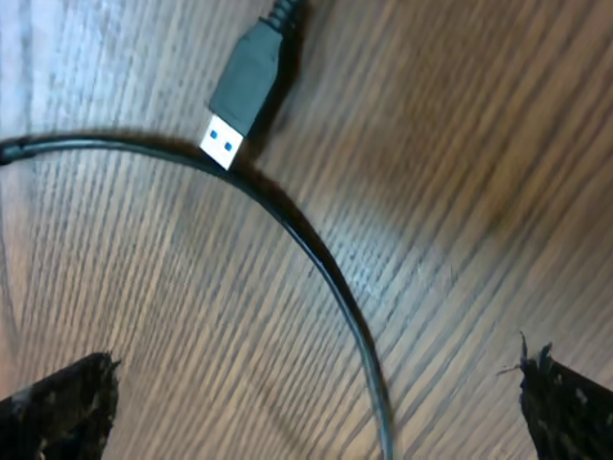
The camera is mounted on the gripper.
The horizontal offset in the image from the tool tip to the USB plug near (241, 92) is 0.9 in left.
In the wrist camera frame, the gripper points at the USB plug near (241, 92) by going up.
